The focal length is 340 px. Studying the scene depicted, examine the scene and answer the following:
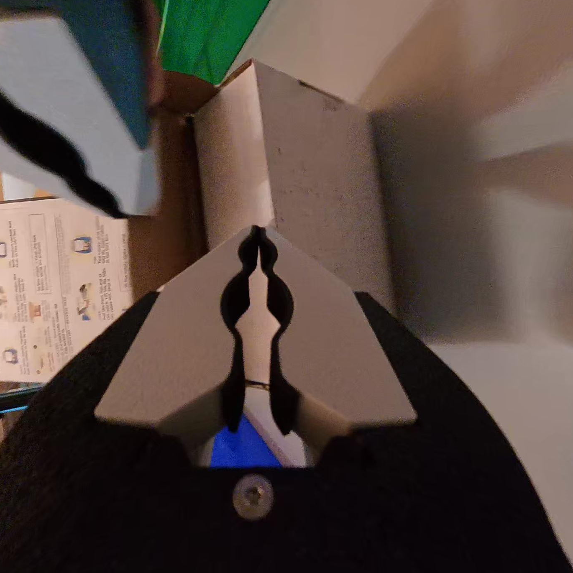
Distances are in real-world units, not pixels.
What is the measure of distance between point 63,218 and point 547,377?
58.1 cm

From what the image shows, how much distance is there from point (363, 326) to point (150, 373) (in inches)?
2.06

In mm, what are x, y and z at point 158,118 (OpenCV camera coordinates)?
(-69, -90, 167)

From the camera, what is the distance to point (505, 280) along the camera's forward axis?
16.1cm

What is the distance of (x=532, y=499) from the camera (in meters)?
0.06

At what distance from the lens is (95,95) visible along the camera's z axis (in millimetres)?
76

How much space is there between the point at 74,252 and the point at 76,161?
18.12 inches

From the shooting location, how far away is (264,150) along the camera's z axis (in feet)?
0.49

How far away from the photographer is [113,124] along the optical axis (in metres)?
0.09

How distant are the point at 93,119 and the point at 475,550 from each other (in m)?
0.12

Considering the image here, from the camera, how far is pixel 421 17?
17.8 centimetres

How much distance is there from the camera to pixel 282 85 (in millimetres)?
159

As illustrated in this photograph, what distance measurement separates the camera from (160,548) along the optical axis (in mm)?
46

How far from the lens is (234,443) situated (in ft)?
1.58

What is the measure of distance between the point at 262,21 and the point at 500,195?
0.33 m

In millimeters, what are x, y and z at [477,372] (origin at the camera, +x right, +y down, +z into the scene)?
(93, 41, 180)

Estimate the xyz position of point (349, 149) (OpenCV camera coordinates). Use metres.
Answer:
(0.035, -0.081, 0.196)

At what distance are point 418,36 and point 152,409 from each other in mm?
221
